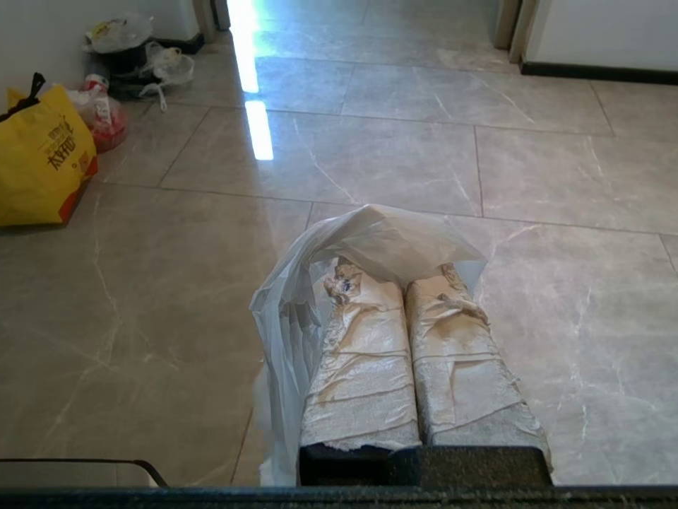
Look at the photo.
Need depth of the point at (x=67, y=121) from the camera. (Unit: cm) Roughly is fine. 110 centimetres, roughly.
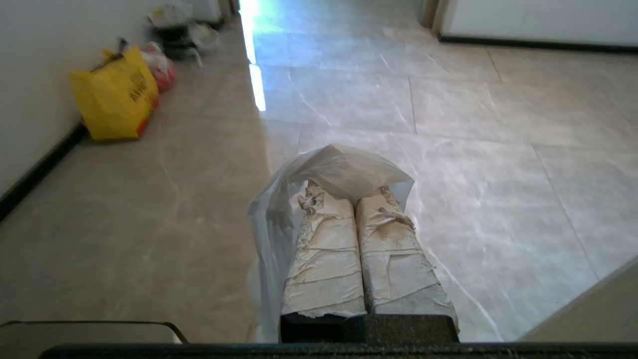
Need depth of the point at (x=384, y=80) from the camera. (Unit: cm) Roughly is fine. 143 centimetres, roughly.
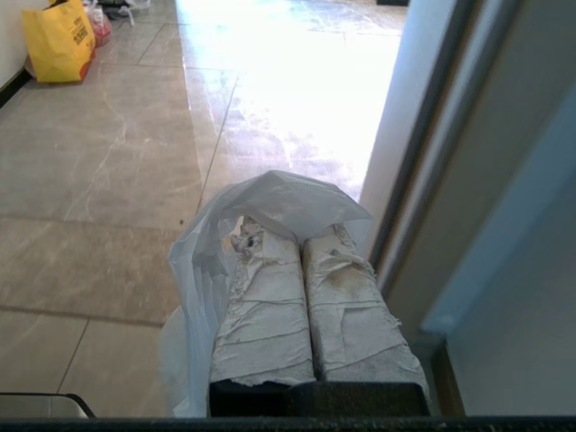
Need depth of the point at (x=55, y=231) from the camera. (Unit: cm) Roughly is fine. 94 centimetres, roughly.
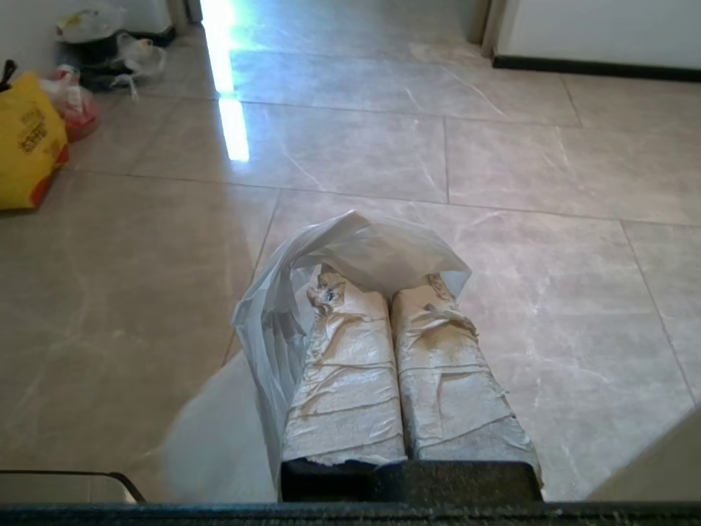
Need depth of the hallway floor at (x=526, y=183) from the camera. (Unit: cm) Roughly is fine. 124 centimetres, roughly.
